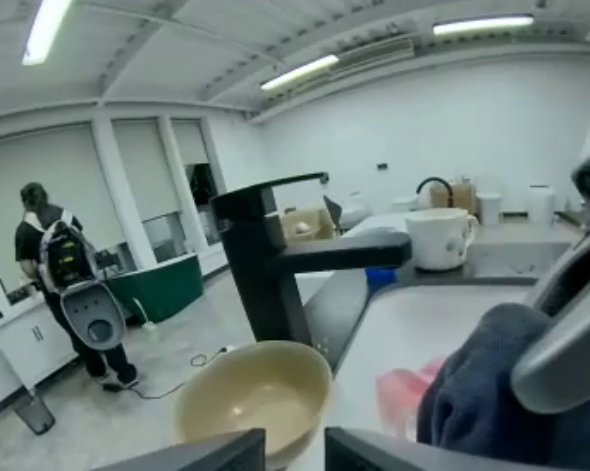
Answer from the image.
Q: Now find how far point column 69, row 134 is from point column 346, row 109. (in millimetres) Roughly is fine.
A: 4264 mm.
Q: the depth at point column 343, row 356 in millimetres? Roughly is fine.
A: 260 mm.
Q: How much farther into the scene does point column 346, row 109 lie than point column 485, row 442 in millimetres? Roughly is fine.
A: 4612 mm.
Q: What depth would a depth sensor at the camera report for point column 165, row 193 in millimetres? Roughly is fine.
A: 3810 mm.
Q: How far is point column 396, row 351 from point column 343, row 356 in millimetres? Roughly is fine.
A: 63 mm.
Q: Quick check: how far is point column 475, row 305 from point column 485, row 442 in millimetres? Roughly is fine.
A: 292 mm.
